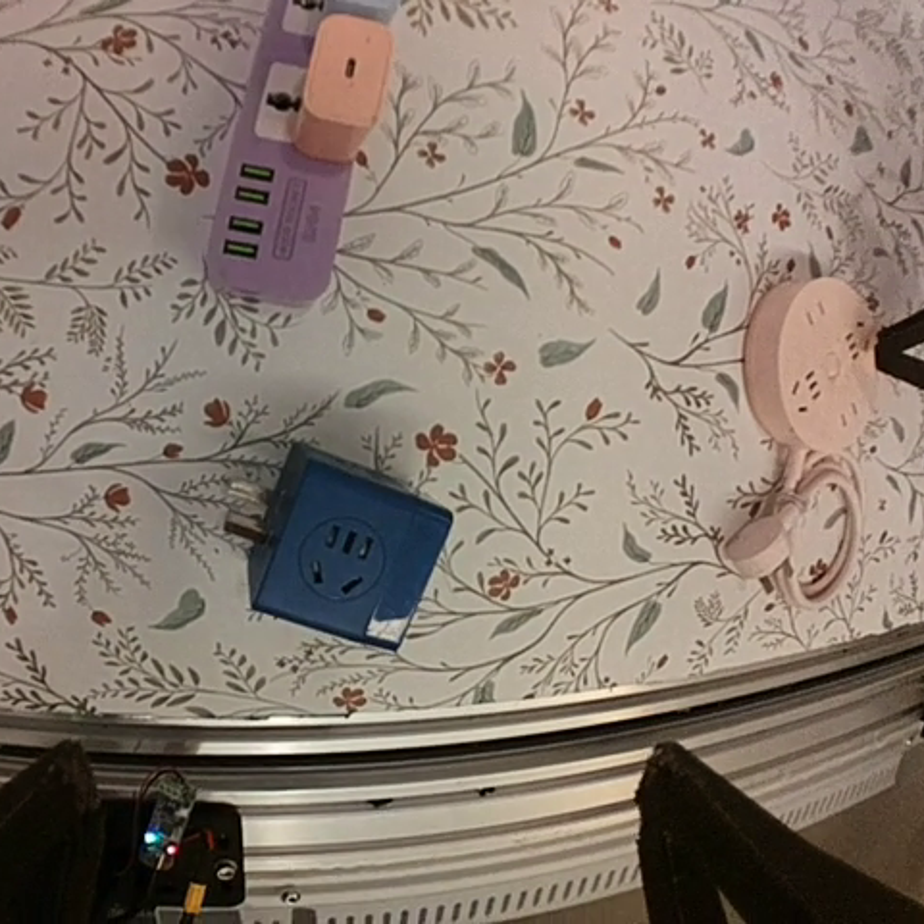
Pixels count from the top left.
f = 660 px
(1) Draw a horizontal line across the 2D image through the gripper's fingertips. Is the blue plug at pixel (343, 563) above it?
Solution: Yes.
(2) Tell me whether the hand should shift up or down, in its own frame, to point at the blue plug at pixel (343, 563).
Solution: It's down in the gripper's frame.
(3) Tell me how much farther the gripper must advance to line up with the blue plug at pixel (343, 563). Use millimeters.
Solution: That'd be 131 millimeters.
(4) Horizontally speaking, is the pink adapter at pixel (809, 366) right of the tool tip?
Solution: yes
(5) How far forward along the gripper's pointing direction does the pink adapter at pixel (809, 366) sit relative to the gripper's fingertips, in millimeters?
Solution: Still 234 millimeters.
